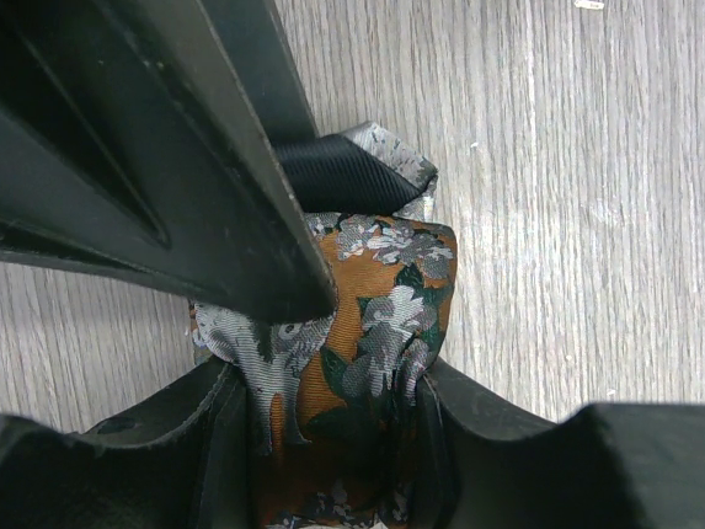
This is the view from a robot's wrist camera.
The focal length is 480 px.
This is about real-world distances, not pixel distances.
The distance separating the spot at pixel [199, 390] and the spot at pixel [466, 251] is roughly 9.7 cm.
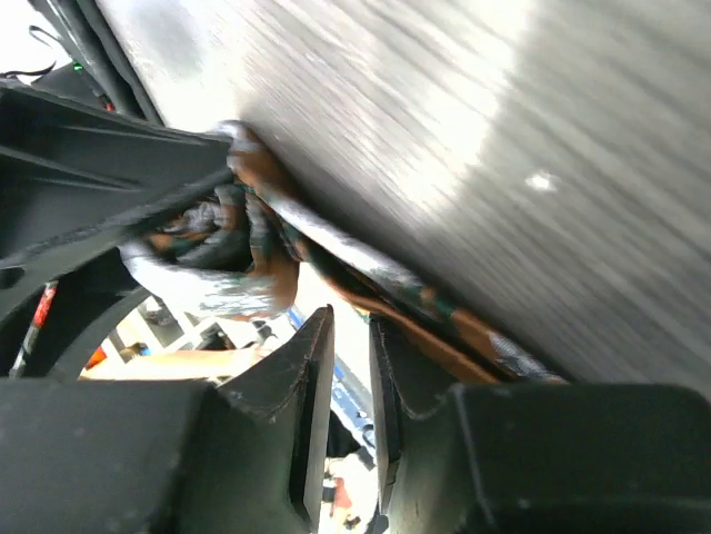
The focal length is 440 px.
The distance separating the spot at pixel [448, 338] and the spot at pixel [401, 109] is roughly 5.8 cm.
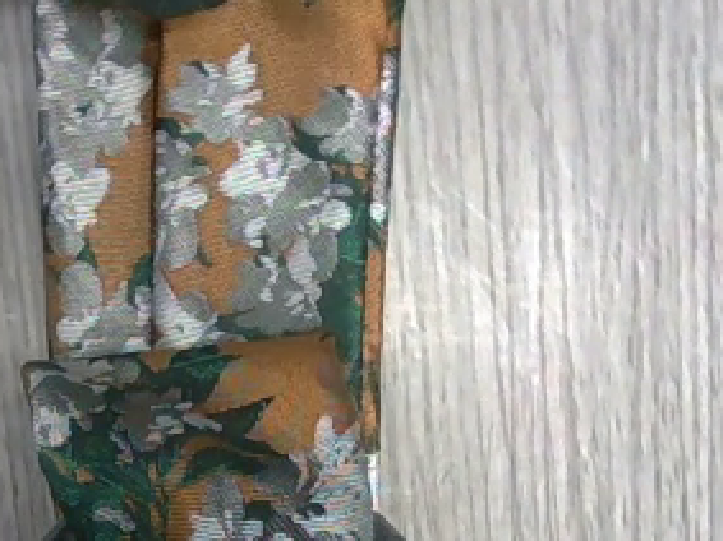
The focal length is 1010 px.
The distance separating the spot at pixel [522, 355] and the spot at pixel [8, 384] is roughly 7.9 cm.
